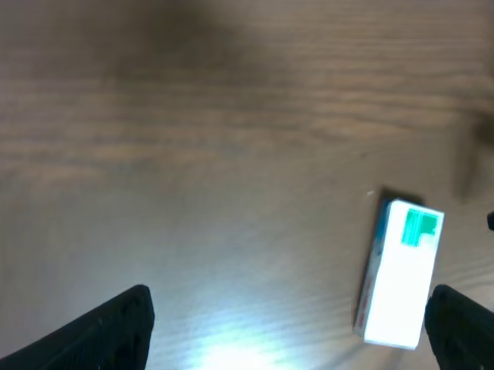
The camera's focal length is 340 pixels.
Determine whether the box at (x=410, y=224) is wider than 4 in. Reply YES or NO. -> NO
